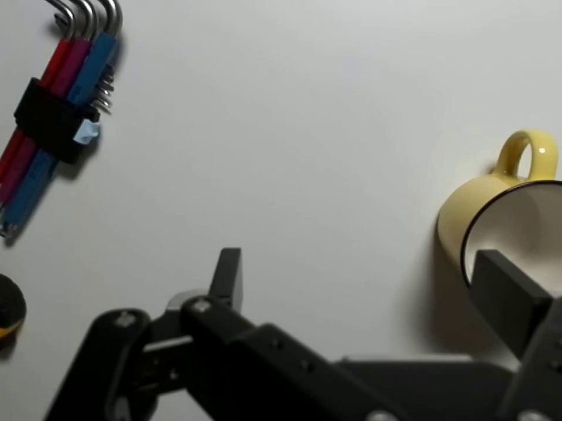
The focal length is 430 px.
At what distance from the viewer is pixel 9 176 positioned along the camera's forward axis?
1.218 ft

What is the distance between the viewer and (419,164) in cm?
35.4

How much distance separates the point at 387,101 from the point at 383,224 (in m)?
0.102

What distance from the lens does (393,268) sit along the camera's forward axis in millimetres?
374

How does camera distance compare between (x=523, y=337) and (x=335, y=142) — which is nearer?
(x=523, y=337)

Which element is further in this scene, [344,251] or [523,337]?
[344,251]

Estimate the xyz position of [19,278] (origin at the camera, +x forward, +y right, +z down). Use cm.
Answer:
(41.1, -25.1, 6.5)

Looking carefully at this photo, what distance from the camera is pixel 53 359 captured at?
1.399 feet

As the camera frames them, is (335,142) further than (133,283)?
No

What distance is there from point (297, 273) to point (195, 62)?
20.0 cm

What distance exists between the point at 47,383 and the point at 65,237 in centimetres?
16.0

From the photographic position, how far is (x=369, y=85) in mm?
345

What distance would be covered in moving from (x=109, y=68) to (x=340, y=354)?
0.320m

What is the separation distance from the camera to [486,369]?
0.094 m

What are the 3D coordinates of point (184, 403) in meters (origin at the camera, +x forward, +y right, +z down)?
(0.423, -0.096, 0.191)

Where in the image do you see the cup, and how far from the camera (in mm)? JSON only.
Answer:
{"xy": [538, 231], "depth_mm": 342}

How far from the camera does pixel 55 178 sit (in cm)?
38.6

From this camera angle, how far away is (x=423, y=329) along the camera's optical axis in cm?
38.2
